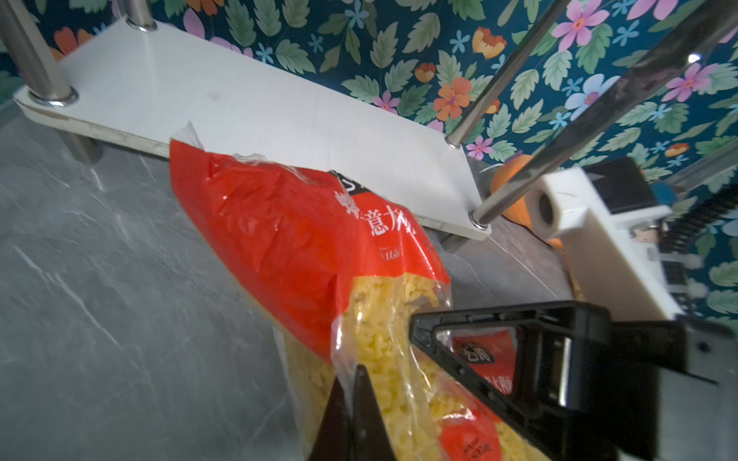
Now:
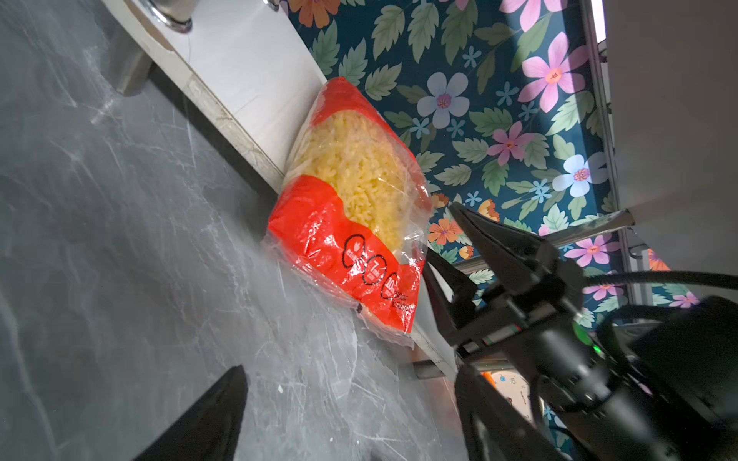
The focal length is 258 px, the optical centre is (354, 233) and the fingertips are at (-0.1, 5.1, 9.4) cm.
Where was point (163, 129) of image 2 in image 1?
[125, 170]
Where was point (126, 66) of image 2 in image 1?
[75, 146]
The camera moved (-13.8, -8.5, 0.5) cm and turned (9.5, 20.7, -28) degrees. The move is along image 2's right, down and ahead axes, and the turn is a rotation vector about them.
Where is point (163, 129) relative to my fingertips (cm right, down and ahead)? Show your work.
In image 1: (125, 170)
Lens distortion: small
Corrected for the turn = (125, 170) rotated by (-9.5, -20.7, 28) degrees = (-6, 26)
Disparity in x = -6 − 163 = -169 px
Pixels from centre = -6 − 354 = -360 px
Depth = (focal length × move right − pixels from centre × move ahead) / disparity = (258 × (-13.8) − (-360) × 0.5) / (-169) = (-3560.4 − (-180)) / (-169) = -3380.4 / (-169) = 20.0 cm
Right of the camera ≈ -14.8 cm
Down from the camera ≈ -7.6 cm
Offset = (right, down, depth) − fingertips = (-14.8, -7.6, 20.0) − (-0.1, 5.1, 9.4) = (-14.7, -12.7, 10.6) cm
Between the fingers? no
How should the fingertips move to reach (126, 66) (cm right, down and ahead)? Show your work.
In image 1: (75, 146)
Lens distortion: small
Corrected for the turn = (75, 146) rotated by (-9.5, -20.7, 28) degrees = (-70, -51)
Disparity in x = -70 − 126 = -196 px
Pixels from centre = -70 − 354 = -424 px
Depth = (focal length × move right − pixels from centre × move ahead) / disparity = (258 × (-13.8) − (-424) × 0.5) / (-196) = (-3560.4 − (-212)) / (-196) = -3348.4 / (-196) = 17.1 cm
Right of the camera ≈ -15.2 cm
Down from the camera ≈ -10.5 cm
Offset = (right, down, depth) − fingertips = (-15.2, -10.5, 17.1) − (-0.1, 5.1, 9.4) = (-15.1, -15.6, 7.7) cm
Between the fingers? no
